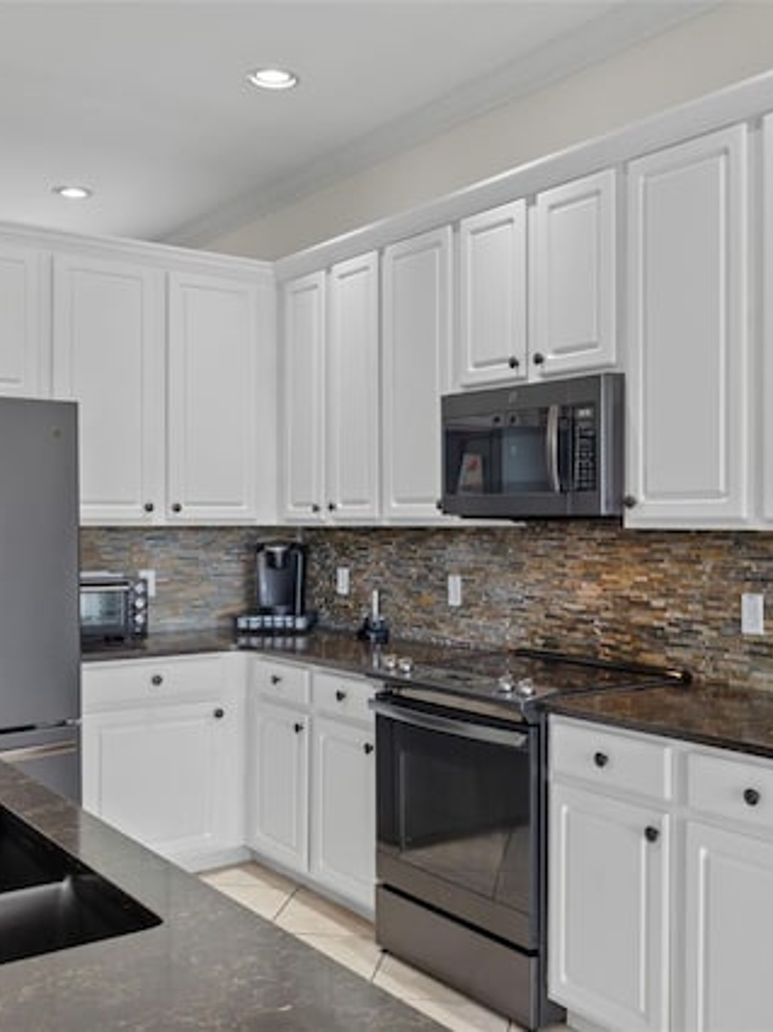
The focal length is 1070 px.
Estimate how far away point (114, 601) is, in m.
4.246
